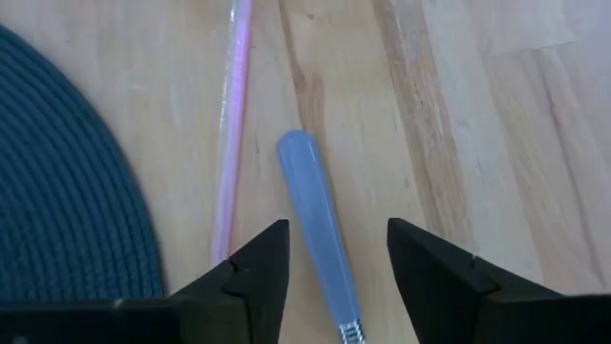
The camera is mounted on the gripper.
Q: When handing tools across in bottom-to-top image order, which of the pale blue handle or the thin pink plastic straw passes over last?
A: the thin pink plastic straw
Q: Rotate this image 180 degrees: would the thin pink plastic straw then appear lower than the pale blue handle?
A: yes
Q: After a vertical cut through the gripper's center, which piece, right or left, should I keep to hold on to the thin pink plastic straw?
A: left
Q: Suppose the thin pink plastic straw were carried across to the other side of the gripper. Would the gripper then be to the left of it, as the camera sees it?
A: yes
